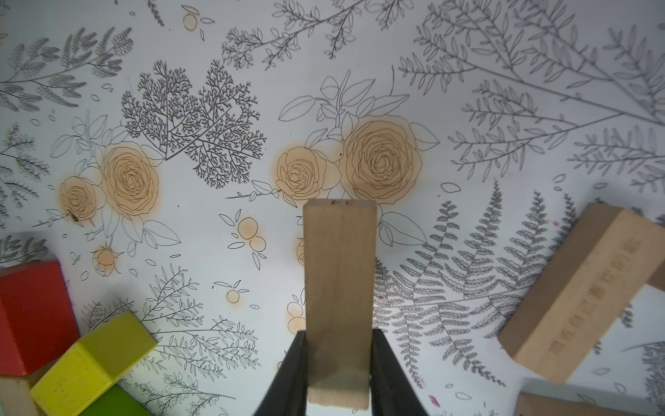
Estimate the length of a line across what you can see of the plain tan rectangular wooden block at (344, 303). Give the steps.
True size ≈ 2.4 cm
Edges: (306, 303), (372, 304)
Apparent size = √((372 - 306)² + (304 - 303)²) = 66 px
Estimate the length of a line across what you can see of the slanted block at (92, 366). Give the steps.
True size ≈ 3.0 cm
Edges: (73, 345), (110, 387)
Apparent size = √((110 - 73)² + (387 - 345)²) = 56 px
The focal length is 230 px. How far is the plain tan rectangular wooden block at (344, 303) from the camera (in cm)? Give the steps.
Distance = focal length · true size / apparent size = 230 · 2.4 / 66 = 8.4 cm
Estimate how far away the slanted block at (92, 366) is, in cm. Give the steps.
Distance = focal length · true size / apparent size = 230 · 3.0 / 56 = 12.3 cm
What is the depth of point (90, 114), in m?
0.138
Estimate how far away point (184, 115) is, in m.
0.129
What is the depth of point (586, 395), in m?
0.120
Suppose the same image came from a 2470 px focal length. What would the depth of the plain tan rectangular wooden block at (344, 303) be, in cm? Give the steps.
Distance = focal length · true size / apparent size = 2470 · 2.4 / 66 = 89.8 cm
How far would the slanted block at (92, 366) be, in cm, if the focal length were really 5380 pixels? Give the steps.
Distance = focal length · true size / apparent size = 5380 · 3.0 / 56 = 288.2 cm
